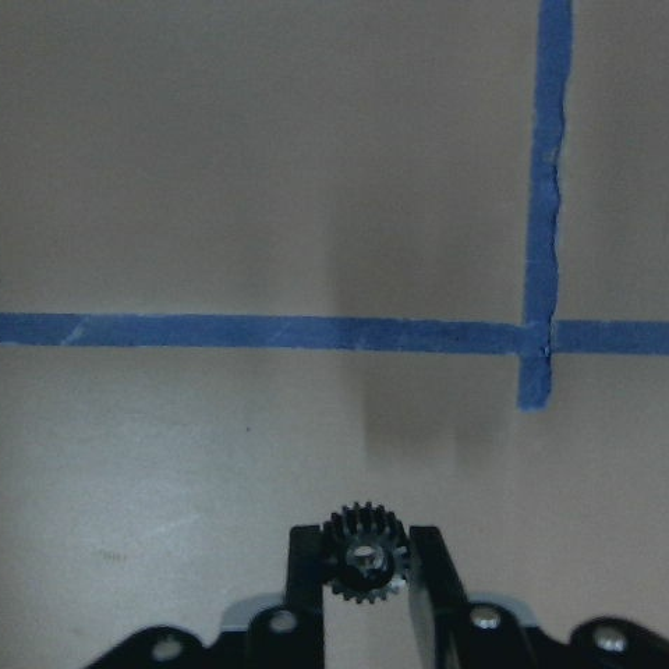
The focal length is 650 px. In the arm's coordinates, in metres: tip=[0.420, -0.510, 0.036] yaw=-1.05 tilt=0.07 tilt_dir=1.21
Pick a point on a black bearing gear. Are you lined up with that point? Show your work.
Black bearing gear: pixel (361, 555)
Where the gripper would land: (364, 567)
Gap right in the picture ≈ -0.001 m
Gap up in the picture ≈ 0.004 m
Picture right, in the arm's axes = (cos(yaw), sin(yaw)) = (cos(-1.05), sin(-1.05)) = (0.498, -0.867)
Picture up, in the arm's axes = (-sin(yaw), cos(yaw)) = (0.867, 0.498)
Move = gap right × picture right + gap up × picture up = -0.001 × (0.498, -0.867) + 0.004 × (0.867, 0.498) = (0.003, 0.003) m
New position = tip + move = (0.420, -0.510) + (0.003, 0.003) = (0.423, -0.507) m
Length of the move = √(0.003² + 0.003²) = 0.004 m
Lined up (within 0.02 m)? 0.004 < 0.02, so yes
